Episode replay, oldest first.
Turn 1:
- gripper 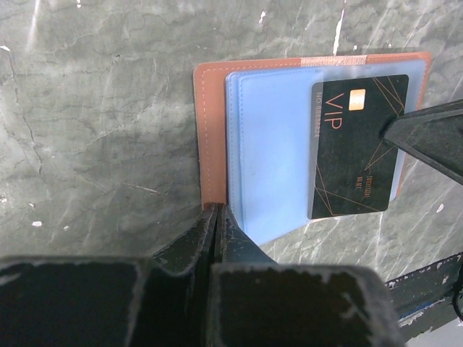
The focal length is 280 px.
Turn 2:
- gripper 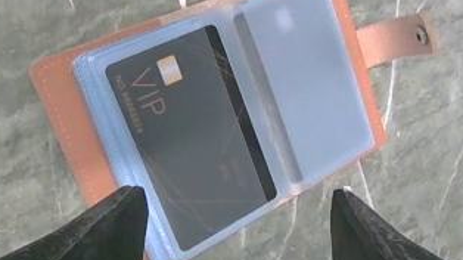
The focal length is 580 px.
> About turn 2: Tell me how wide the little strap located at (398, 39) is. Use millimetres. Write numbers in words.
Twenty-one millimetres
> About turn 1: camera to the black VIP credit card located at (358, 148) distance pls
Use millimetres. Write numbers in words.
One hundred sixty-eight millimetres
